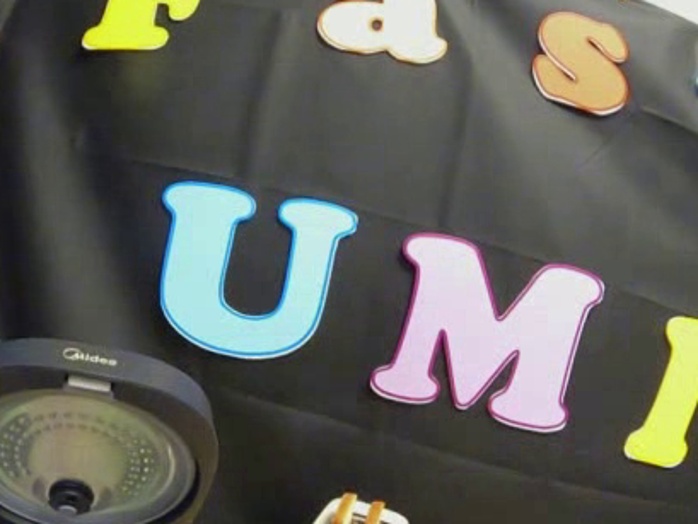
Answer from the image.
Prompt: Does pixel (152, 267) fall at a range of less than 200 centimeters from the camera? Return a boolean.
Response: True

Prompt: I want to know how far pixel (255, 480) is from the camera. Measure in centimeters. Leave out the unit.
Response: 86.8

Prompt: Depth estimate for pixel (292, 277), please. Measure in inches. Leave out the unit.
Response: 35.8

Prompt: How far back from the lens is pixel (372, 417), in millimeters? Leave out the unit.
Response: 878

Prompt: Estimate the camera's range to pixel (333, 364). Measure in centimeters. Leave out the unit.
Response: 89.0

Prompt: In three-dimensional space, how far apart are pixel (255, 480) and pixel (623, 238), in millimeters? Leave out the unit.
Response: 817

